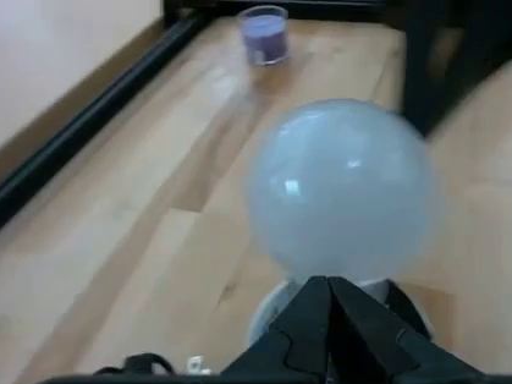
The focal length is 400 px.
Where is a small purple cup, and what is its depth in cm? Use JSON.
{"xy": [263, 34], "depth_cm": 41.1}
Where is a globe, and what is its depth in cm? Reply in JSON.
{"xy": [340, 185], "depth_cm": 12.0}
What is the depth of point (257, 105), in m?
0.38
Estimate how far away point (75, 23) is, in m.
0.54
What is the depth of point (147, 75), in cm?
42.7
